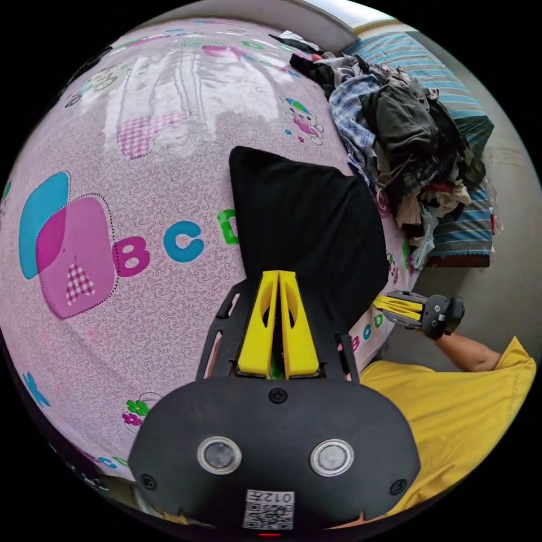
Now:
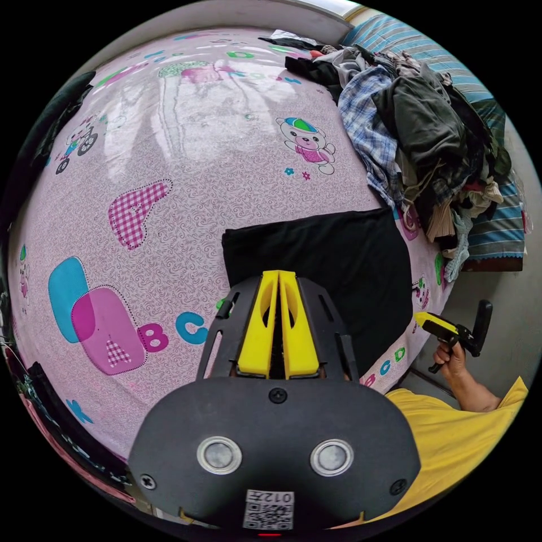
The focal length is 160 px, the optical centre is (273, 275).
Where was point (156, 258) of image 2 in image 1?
[158, 167]
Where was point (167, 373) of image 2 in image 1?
[139, 309]
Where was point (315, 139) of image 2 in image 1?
[308, 118]
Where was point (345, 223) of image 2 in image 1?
[332, 177]
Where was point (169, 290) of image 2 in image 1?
[166, 198]
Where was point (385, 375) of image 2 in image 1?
[368, 341]
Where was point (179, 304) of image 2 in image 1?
[174, 213]
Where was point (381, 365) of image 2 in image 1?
[363, 328]
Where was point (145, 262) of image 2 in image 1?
[145, 171]
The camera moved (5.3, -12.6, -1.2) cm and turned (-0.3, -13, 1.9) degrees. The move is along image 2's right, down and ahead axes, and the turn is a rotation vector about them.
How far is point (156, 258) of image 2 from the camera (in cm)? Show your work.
Match in image 1: (158, 167)
Lens distortion: too large to triangulate
Depth by eye ≈ 20.9 cm
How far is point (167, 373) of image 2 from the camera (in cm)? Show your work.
Match in image 1: (139, 309)
Lens distortion: too large to triangulate
Depth by eye ≈ 21.8 cm
